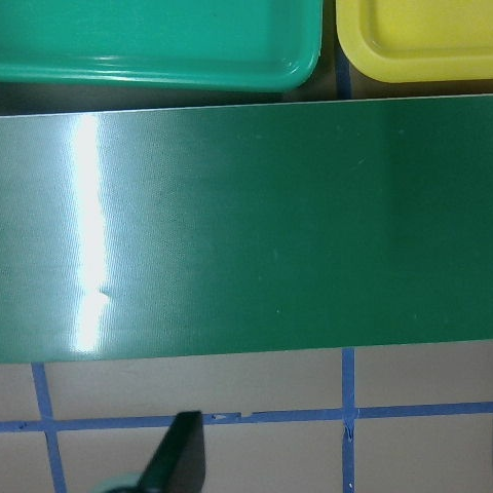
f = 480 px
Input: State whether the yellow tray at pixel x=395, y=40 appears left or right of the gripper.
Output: right
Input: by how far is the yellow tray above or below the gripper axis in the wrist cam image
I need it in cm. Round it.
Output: 18 up
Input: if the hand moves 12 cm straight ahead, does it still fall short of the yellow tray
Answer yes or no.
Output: yes
